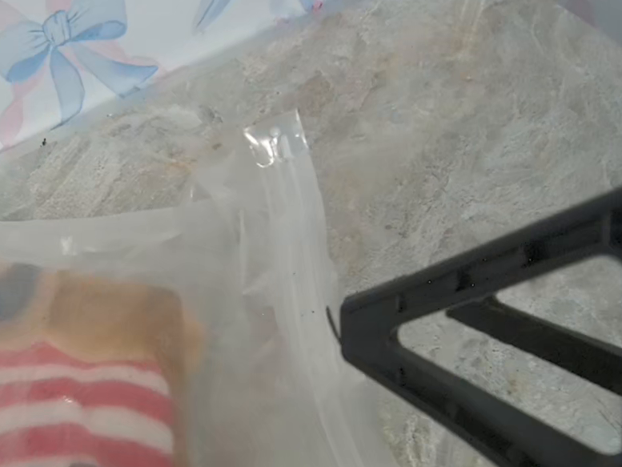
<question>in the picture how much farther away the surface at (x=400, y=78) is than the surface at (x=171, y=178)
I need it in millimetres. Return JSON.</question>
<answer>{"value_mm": 75}</answer>
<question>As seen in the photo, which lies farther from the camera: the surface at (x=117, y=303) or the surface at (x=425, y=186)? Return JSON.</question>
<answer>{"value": "surface at (x=425, y=186)"}</answer>
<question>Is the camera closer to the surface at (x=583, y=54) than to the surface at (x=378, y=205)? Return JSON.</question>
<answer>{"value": false}</answer>
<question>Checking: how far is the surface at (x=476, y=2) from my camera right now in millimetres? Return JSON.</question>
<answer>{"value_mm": 636}</answer>
